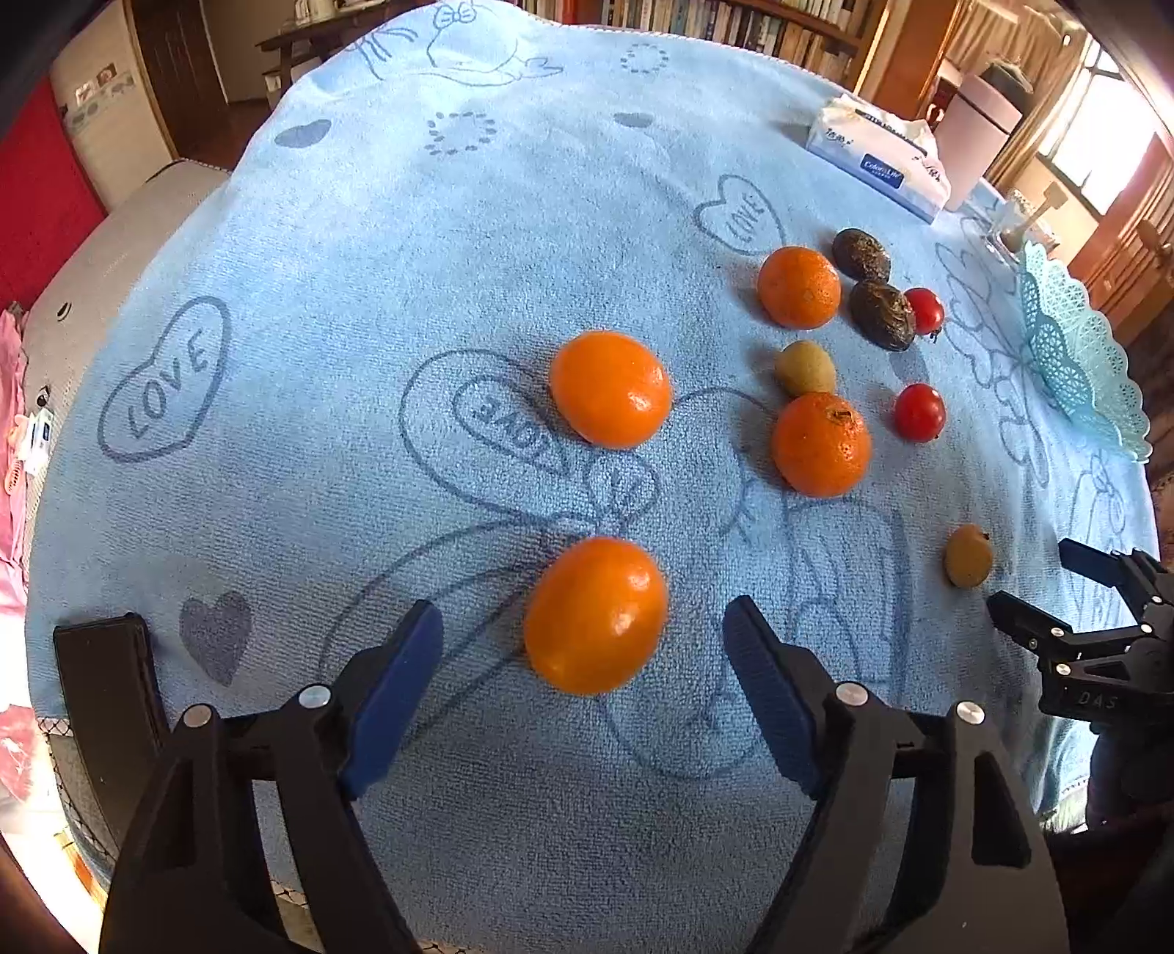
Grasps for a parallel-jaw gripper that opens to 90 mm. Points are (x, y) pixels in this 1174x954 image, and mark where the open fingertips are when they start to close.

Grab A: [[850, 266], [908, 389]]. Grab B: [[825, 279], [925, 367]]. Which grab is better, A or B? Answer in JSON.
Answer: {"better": "B", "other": "blocked"}

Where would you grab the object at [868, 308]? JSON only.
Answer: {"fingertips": [[817, 266], [936, 373]]}

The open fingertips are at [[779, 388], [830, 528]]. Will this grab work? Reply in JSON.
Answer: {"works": true}

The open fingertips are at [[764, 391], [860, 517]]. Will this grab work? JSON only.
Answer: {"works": true}

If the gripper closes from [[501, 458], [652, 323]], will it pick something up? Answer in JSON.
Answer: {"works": true}

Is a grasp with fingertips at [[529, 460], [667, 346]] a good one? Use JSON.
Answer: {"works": true}

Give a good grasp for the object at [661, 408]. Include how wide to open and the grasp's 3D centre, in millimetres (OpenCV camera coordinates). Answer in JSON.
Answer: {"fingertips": [[518, 379], [696, 423]], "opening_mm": 65, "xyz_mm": [9, -29, 155]}

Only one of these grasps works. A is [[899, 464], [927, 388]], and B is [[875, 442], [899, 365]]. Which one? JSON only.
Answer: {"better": "A", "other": "slips"}

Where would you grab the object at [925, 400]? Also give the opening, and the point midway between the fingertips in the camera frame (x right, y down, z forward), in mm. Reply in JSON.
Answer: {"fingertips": [[868, 374], [952, 465]], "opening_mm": 62, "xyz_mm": [155, -30, 169]}

